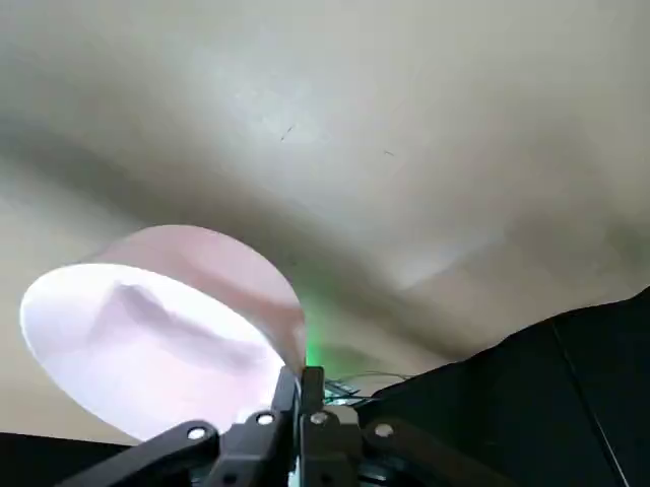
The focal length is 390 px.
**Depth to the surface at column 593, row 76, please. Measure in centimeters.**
I'd say 35.4 cm.

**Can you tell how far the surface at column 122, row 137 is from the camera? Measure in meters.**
Maybe 0.372 m.

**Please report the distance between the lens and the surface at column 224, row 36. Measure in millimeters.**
About 307 mm.

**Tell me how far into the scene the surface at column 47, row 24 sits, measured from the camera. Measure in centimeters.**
29.3 cm or so.

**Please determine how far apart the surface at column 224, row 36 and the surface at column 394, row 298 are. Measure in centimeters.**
Best guess: 45.5 cm.

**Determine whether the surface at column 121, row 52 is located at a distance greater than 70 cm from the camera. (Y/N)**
N

